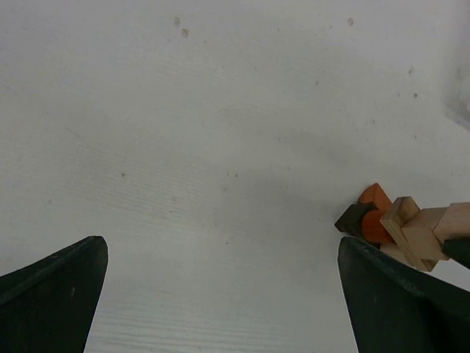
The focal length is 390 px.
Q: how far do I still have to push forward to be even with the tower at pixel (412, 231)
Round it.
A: 10 centimetres.
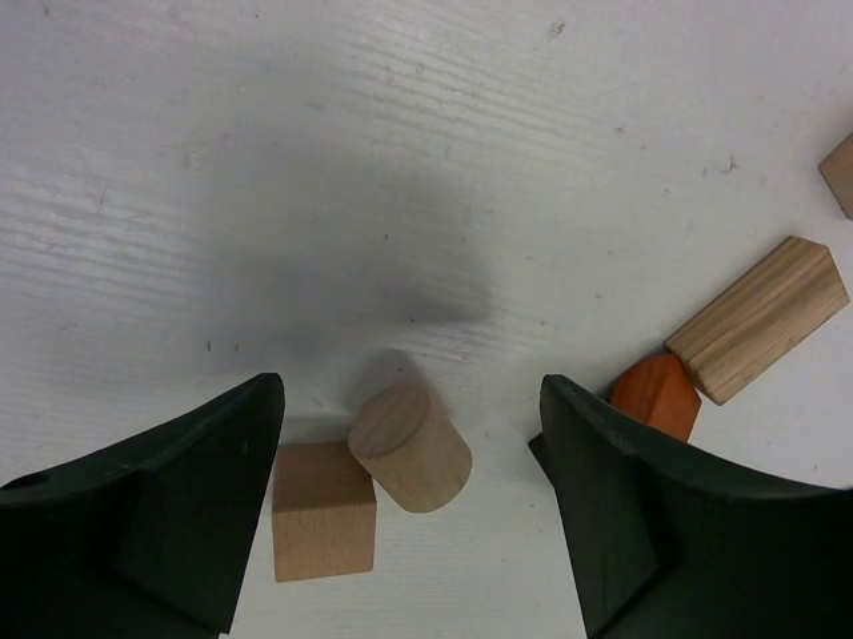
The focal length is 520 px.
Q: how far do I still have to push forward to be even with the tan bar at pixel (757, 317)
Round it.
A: 4 centimetres.
